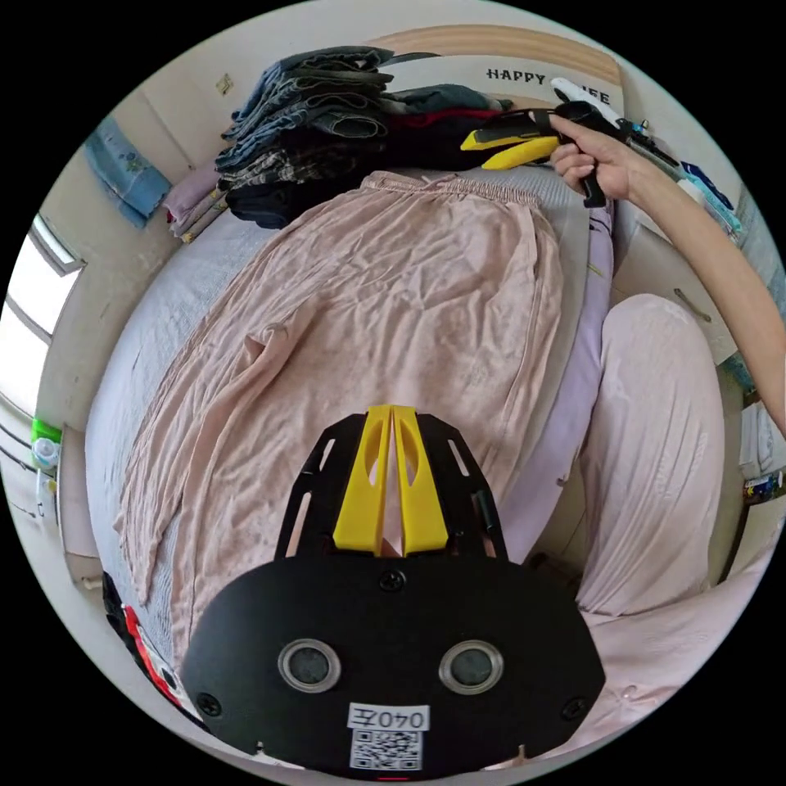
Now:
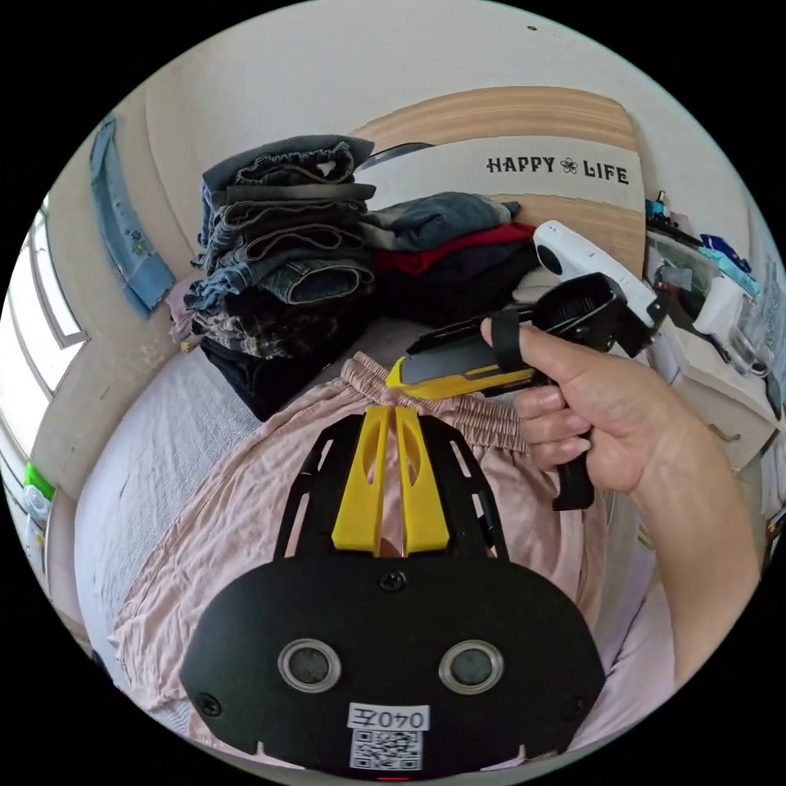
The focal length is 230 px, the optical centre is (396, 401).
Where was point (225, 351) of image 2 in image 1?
[258, 188]
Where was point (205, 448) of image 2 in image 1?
[231, 267]
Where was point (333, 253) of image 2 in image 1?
[361, 111]
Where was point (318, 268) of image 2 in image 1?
[352, 116]
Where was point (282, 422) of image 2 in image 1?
[315, 213]
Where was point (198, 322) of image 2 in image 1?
[226, 179]
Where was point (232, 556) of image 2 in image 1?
[267, 296]
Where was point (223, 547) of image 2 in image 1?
[258, 297]
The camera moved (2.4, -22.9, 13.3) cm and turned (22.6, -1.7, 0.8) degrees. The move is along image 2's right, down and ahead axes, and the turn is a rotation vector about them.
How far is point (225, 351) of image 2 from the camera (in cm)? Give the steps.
In image 1: (258, 188)
Lens distortion: too large to triangulate
Depth ≈ 39.1 cm
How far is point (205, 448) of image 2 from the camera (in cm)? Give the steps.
In image 1: (231, 267)
Lens distortion: too large to triangulate
Depth ≈ 38.4 cm
